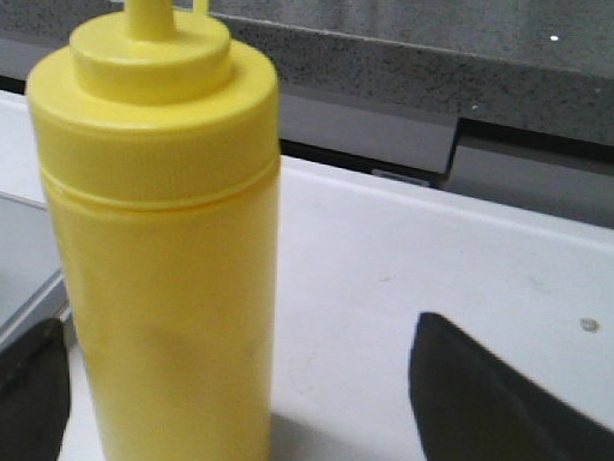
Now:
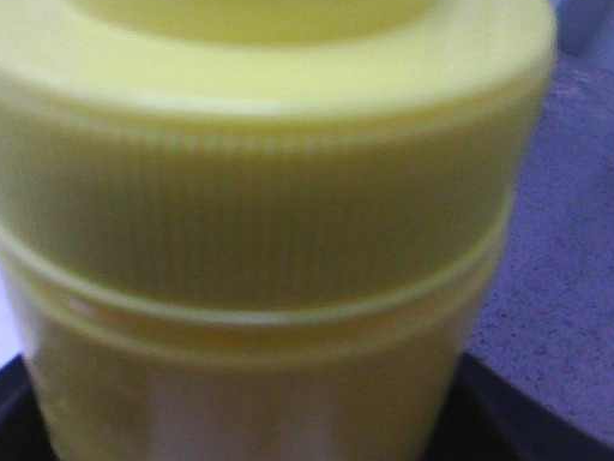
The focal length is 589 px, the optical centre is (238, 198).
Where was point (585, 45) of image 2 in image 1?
out of view
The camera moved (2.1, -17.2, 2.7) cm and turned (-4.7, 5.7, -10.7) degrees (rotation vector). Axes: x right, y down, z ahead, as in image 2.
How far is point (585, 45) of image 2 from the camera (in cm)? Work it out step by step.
Match in image 1: out of view, so can't triangulate
Estimated depth ≈ 78.9 cm
